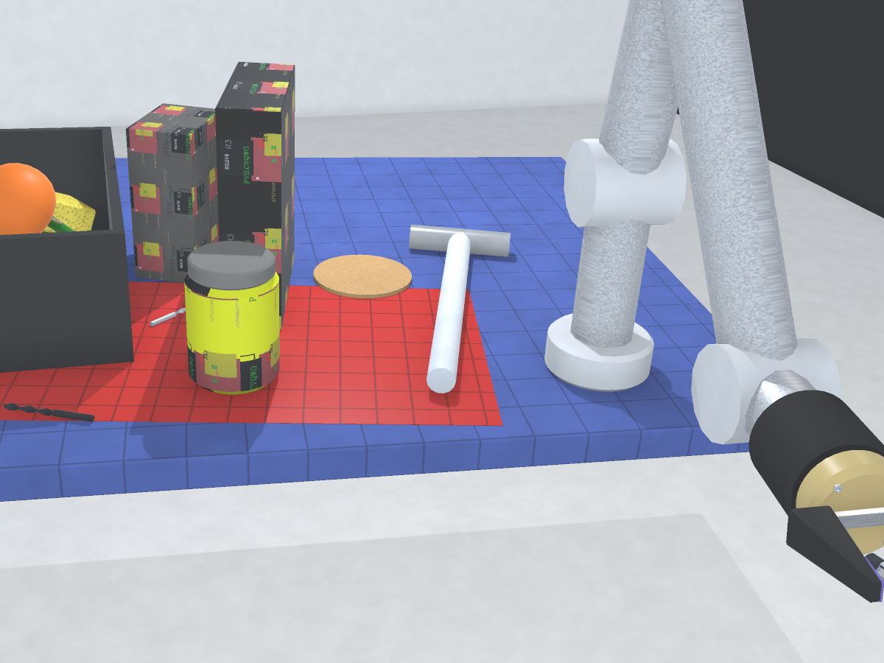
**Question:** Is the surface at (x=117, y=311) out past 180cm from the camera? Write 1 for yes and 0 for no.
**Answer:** 0

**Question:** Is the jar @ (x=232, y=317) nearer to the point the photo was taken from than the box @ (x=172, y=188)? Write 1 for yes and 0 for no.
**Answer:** 1

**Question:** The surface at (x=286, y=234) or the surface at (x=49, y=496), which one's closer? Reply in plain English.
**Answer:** The nearer one is the surface at (x=49, y=496).

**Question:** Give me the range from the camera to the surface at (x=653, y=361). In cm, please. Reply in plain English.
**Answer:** Depth: 101.3cm.

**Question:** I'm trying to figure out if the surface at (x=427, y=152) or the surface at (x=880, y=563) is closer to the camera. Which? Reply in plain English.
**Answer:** The surface at (x=880, y=563), by the look of it.

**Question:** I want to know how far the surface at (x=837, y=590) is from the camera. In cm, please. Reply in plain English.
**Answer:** 202.6cm from the camera.

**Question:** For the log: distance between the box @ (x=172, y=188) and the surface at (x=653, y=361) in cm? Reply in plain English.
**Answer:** Roughly 48.7cm in a straight line.

